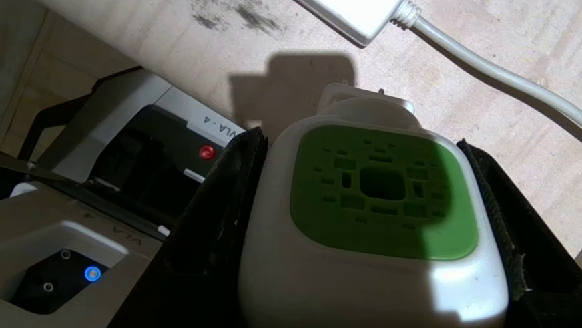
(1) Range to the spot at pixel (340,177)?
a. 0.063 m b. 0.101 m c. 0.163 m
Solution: b.
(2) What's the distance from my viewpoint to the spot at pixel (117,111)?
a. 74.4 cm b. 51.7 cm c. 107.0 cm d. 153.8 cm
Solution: a.
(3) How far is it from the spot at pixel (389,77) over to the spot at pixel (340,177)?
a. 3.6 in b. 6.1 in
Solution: b.
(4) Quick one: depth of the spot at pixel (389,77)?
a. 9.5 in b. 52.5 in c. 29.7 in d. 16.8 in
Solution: a.
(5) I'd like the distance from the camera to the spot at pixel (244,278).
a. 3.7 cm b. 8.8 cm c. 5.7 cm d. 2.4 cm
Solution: b.
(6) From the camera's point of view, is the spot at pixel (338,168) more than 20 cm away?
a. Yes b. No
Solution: b.
